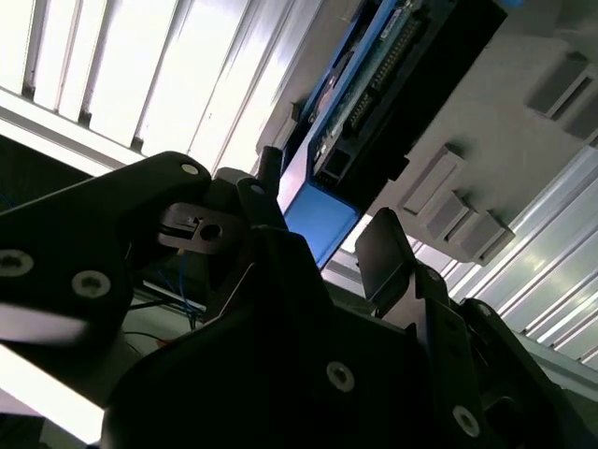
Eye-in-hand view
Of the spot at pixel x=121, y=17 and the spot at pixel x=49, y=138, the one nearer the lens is the spot at pixel x=121, y=17.
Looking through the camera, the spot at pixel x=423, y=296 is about 4 inches away.
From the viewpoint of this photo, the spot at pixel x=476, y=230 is 12 inches away.
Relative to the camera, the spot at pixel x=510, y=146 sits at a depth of 10 inches.
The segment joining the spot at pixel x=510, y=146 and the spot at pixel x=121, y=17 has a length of 11 inches.
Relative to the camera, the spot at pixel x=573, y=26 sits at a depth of 4 inches.
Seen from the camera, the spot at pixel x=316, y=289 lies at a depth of 3 inches.
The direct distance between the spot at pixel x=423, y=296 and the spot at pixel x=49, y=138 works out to 12 inches.
